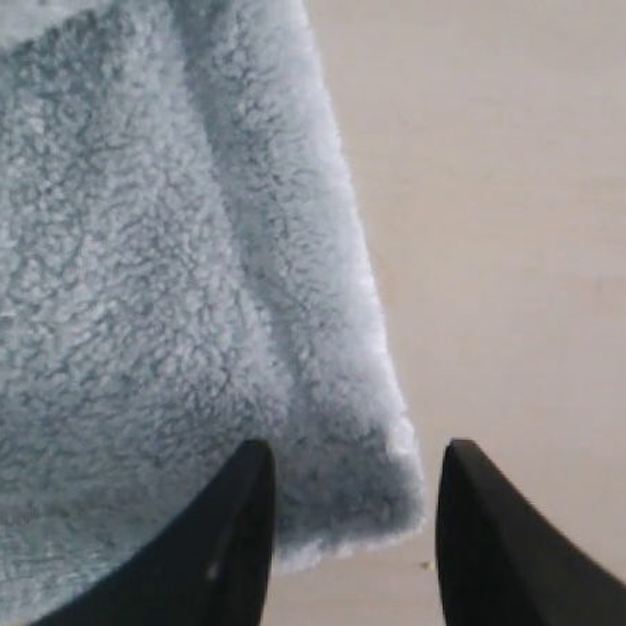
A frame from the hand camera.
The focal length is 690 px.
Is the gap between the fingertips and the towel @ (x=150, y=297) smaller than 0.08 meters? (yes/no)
Yes

